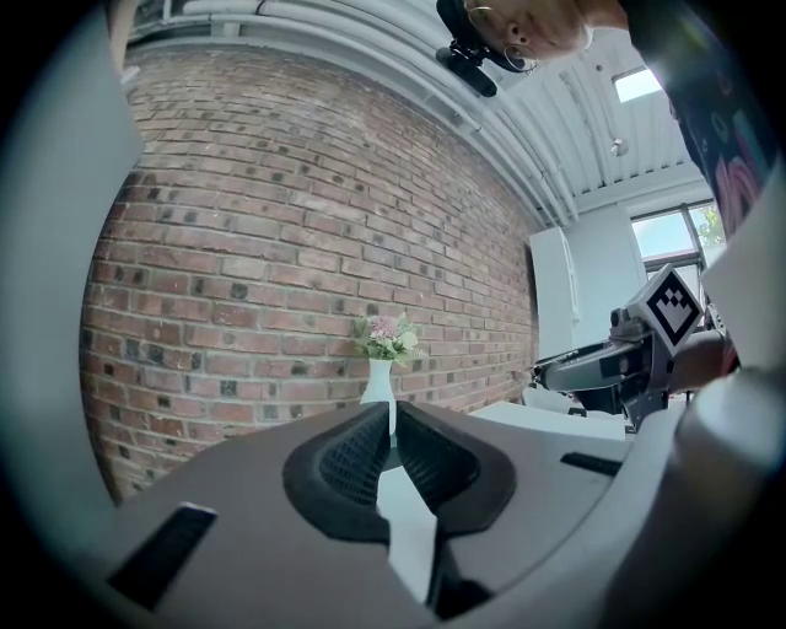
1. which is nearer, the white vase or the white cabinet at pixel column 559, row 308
the white vase
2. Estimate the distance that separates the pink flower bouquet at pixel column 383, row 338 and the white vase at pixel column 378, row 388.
0.140 m
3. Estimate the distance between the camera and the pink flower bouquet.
0.411 m
